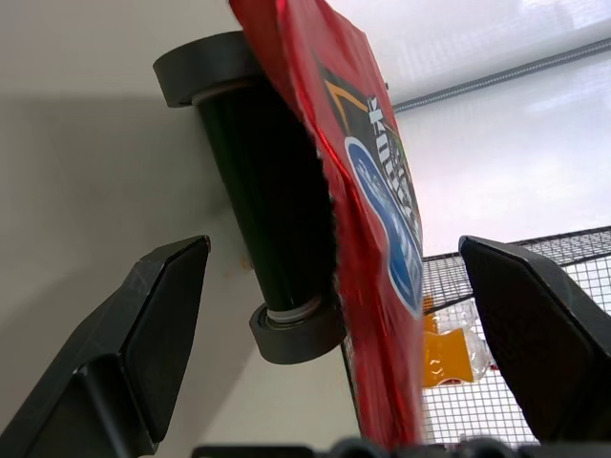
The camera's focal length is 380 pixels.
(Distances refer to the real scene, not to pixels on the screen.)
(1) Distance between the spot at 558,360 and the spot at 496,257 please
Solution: 27 millimetres
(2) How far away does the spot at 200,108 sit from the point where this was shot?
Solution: 117 millimetres
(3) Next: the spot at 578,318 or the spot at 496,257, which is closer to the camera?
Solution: the spot at 578,318
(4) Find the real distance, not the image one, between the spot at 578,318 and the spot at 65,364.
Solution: 86 millimetres
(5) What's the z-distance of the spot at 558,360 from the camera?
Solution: 67 millimetres
